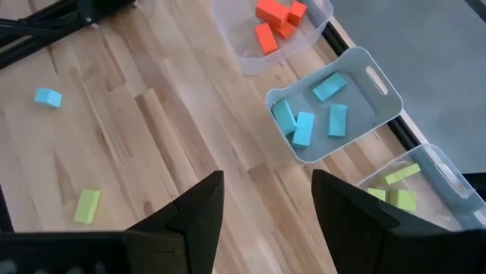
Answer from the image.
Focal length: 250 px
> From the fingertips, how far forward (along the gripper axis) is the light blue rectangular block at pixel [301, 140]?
0.312 metres
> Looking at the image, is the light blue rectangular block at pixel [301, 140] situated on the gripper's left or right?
Right
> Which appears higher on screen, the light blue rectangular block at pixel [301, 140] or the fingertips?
The light blue rectangular block at pixel [301, 140]
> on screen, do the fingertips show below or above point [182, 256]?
Above
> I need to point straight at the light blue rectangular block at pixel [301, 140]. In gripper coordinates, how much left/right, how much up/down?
0.084 metres right / 0.102 metres down
